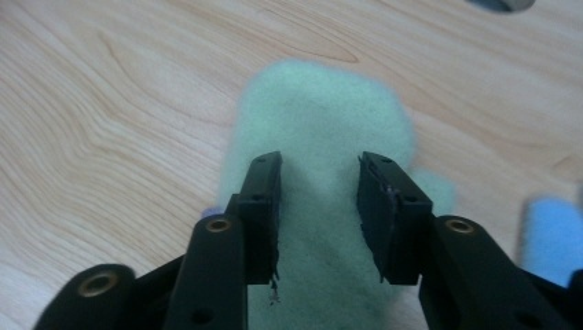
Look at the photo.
Would the surface at 310,158 be more than 16 cm from the camera in this shot? Reply YES or NO. NO
How far off is the surface at 415,135 from whoever took this picture in centimeters? 13.4
How far are the surface at 191,68 and the surface at 189,110 from each other in centimeters? 2.6
Taking the surface at 426,300 as the reference, how far behind it is the surface at 358,136 in depth in centimeters? 3.4
Give me the depth of the surface at 191,68. (in centimeters) 14.8
i need the depth for the surface at 325,50
(in centimeters) 15.5
Checking: how far is the surface at 358,136 from the surface at 325,50 in centimeters? 7.8
